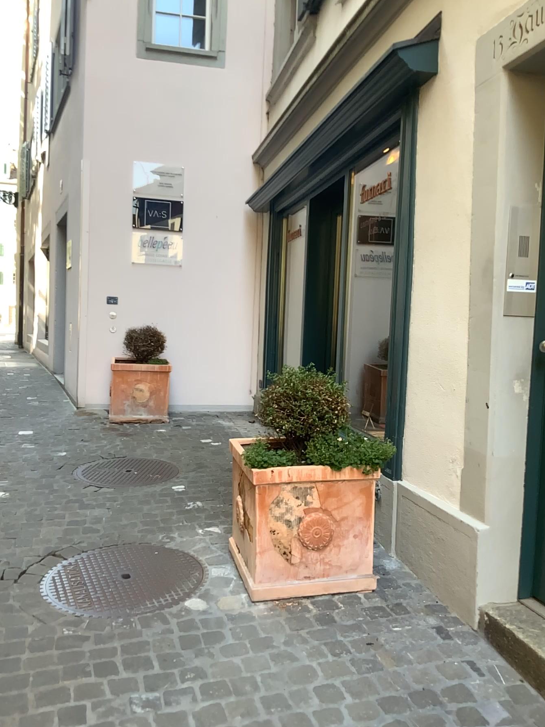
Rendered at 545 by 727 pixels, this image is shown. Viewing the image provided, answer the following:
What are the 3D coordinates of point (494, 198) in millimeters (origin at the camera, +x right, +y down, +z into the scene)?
(844, -630, 2485)

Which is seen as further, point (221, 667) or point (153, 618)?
point (153, 618)

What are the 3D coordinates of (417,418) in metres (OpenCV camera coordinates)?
(0.68, 0.26, 3.08)

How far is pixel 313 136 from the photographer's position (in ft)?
14.0

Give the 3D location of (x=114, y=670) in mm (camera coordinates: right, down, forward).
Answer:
(-540, 1045, 2221)

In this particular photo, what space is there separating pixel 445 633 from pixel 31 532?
83.2 inches

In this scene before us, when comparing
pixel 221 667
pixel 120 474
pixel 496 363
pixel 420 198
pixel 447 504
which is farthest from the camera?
pixel 120 474

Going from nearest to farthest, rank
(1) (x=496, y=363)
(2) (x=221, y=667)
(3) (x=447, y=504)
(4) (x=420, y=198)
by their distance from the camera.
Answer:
(2) (x=221, y=667)
(1) (x=496, y=363)
(3) (x=447, y=504)
(4) (x=420, y=198)

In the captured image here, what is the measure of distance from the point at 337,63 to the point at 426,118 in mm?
1361

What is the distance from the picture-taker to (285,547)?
2.73m

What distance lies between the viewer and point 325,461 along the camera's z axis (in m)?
2.75

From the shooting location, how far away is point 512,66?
95.1 inches

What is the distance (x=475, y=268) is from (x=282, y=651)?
5.30 feet

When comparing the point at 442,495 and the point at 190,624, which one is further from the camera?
the point at 442,495

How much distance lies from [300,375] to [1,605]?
1.55 meters

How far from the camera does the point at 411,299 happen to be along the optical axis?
3130 millimetres

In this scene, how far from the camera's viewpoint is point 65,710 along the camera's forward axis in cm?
201

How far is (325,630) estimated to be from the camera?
2509 mm

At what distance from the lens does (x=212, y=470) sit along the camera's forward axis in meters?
4.56

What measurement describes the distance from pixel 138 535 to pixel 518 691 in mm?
1953

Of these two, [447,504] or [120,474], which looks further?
[120,474]

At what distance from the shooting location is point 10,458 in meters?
4.66

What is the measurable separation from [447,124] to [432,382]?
1.14 meters
